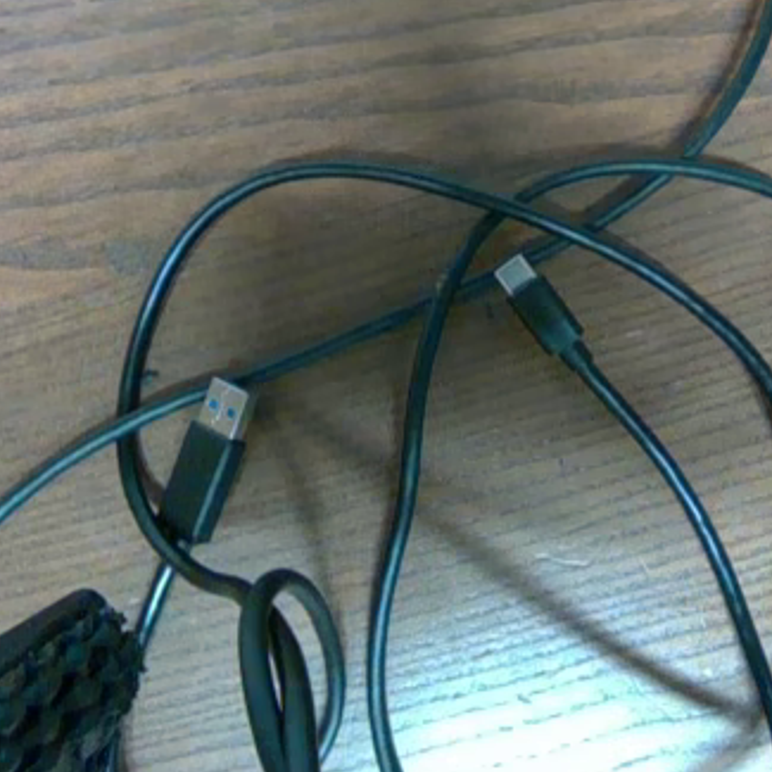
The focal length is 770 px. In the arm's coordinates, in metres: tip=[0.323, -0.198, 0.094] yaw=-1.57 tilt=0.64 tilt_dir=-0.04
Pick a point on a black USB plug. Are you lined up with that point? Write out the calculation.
Black USB plug: at (205, 471)
Going straight down, the gripper lands at: (444, 562)
Gap right in the picture ≈ -0.057 m
Gap up in the picture ≈ 0.021 m
Picture right, in the arm's axes = (cos(yaw), sin(yaw)) = (cos(-1.57), sin(-1.57)) = (0.001, -1.000)
Picture up, in the arm's axes = (-sin(yaw), cos(yaw)) = (1.000, 0.001)
Move = gap right × picture right + gap up × picture up = -0.057 × (0.001, -1.000) + 0.021 × (1.000, 0.001) = (0.021, 0.057) m
Goal = tip + move = (0.323, -0.198) + (0.021, 0.057) = (0.344, -0.141) m
Distance to move = √(0.021² + 0.057²) = 0.061 m
Lined up (within 0.02 m)? 0.061 ≥ 0.02, so no
